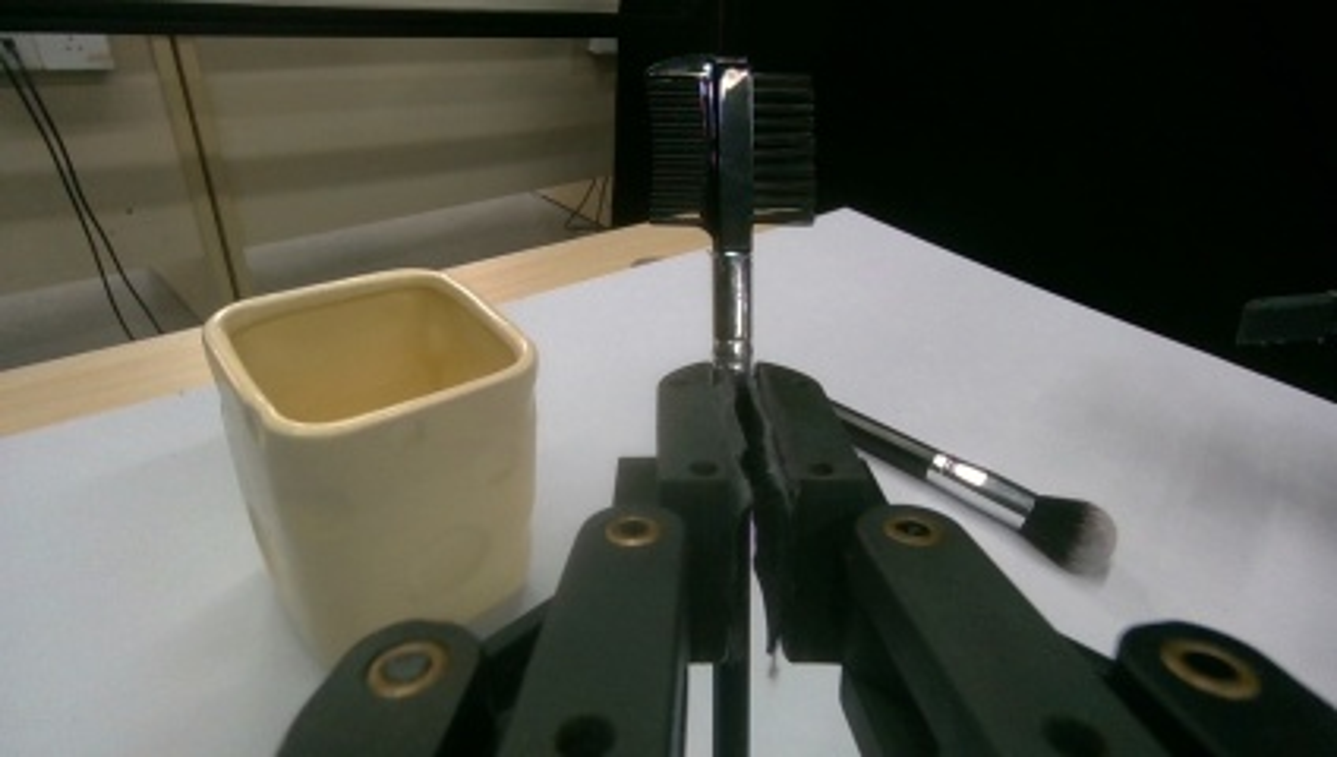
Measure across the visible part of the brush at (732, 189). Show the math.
Real size ≈ 4.8 cm
Edge pixels: (729, 56), (737, 372)
Apparent size = √((737 − 729)² + (372 − 56)²) = 316 px
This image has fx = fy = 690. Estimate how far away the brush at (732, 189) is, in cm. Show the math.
Depth = focal length × real size ÷ apparent size = 690 × 4.8 ÷ 316 = 10.5 cm
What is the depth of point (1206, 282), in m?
0.94
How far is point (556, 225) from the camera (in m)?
2.07
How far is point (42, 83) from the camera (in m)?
1.02
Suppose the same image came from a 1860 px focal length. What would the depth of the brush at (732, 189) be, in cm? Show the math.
Depth = focal length × real size ÷ apparent size = 1860 × 4.8 ÷ 316 = 28.3 cm
